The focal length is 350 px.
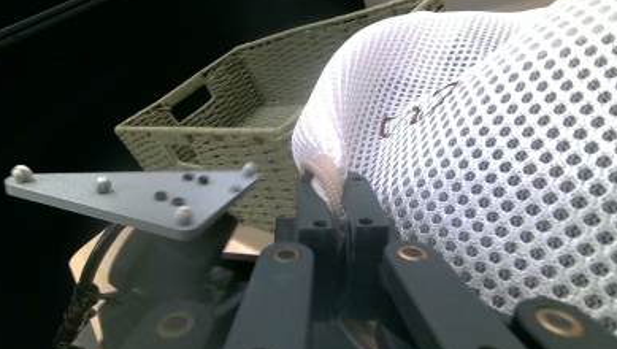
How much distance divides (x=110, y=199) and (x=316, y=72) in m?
0.443

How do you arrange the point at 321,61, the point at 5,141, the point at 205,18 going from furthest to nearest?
the point at 205,18 > the point at 5,141 > the point at 321,61

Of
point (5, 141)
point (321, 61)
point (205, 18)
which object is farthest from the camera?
point (205, 18)

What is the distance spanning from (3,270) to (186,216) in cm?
131.4

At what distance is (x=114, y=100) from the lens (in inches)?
45.91

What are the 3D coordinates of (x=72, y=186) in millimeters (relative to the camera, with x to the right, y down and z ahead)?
(-86, 4, 122)

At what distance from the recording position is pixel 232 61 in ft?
2.029

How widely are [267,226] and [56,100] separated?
1.094 m

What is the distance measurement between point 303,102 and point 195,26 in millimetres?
921

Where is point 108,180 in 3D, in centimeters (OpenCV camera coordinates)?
(-7.4, 0.2, 12.5)

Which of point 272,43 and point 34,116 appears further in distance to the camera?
point 34,116

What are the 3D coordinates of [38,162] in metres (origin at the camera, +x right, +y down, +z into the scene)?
(-0.851, -0.038, 1.059)

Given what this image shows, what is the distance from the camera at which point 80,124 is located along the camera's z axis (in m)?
1.115

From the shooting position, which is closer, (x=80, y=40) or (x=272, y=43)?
(x=272, y=43)

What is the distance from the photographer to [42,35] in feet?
3.387

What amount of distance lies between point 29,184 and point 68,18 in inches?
49.38

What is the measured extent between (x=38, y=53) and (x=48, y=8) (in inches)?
5.47

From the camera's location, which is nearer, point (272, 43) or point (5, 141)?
point (272, 43)

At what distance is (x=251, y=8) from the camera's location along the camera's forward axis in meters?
1.391

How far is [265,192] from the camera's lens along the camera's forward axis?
29.6 cm

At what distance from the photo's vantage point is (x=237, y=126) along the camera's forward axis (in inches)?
24.63

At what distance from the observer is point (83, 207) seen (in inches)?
4.50

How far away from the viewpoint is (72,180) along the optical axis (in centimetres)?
12.5
